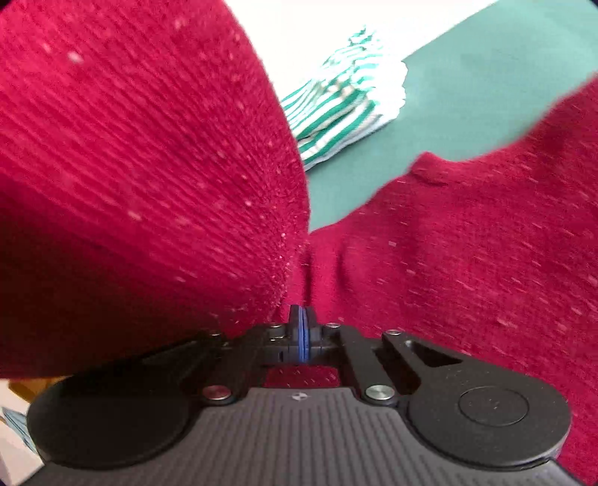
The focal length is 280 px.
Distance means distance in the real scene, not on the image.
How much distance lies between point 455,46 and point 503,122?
210mm

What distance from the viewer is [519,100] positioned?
6.13 inches

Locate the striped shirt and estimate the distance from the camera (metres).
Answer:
[347,111], 0.284 metres

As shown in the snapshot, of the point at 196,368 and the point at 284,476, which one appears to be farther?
the point at 196,368

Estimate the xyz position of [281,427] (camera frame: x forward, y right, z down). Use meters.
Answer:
(0.048, -0.004, 0.036)

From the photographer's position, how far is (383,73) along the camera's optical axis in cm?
28.4

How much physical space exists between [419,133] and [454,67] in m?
0.12

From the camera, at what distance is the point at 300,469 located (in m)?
0.04

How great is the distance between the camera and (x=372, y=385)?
6.1 centimetres

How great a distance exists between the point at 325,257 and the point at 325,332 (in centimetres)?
14.5

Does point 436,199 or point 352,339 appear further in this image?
point 436,199

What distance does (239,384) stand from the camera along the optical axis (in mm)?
61

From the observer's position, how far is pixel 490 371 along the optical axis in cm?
5.9

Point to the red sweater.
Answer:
(467,261)

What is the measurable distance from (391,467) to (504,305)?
120mm

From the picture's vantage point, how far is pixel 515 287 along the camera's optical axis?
0.12m

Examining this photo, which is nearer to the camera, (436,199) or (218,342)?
(218,342)

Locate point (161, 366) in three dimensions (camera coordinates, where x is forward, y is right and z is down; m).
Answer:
(0.064, -0.039, 0.031)

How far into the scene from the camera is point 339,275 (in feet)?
0.74
